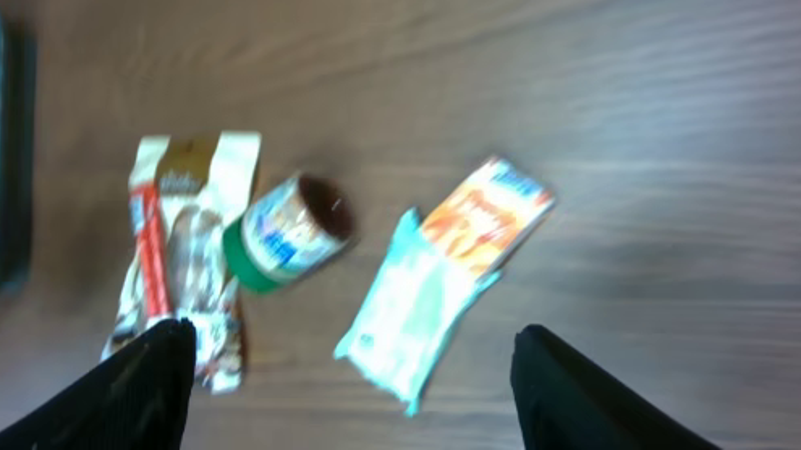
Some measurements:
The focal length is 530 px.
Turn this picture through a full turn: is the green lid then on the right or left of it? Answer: left
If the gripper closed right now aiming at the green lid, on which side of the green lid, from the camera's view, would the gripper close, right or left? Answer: right
